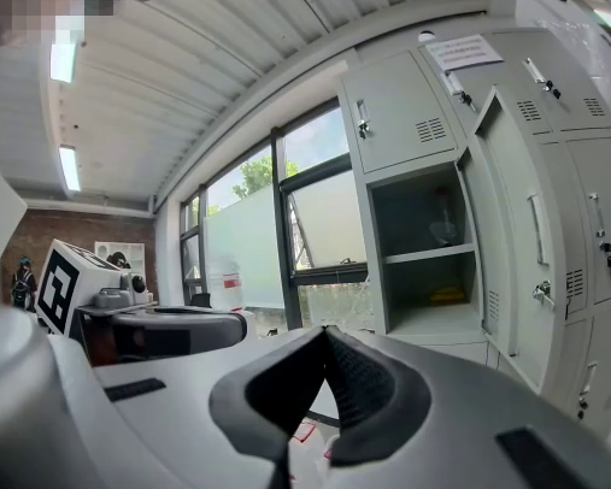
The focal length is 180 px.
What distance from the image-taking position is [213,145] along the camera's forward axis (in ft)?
6.363

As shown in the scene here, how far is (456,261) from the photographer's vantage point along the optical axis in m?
0.598

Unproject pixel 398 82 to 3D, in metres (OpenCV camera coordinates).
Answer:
(0.273, -0.503, 0.396)

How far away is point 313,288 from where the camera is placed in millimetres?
1555

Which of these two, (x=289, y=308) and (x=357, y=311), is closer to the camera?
(x=357, y=311)

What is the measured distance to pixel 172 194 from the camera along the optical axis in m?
2.811

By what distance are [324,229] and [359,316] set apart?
29.57 inches

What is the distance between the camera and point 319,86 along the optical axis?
1240 millimetres

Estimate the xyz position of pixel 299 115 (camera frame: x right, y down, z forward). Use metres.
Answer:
(-0.089, -1.287, 1.576)

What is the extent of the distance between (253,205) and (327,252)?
99.0 cm

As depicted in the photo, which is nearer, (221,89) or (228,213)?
(221,89)

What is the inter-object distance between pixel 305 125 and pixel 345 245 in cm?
125.4

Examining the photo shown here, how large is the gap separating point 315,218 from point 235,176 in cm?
136.2

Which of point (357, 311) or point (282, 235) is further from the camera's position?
point (282, 235)

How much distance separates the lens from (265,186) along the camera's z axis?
1.840 meters

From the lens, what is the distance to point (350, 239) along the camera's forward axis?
1.386 meters

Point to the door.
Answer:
(517, 237)

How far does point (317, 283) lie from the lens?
1371 mm
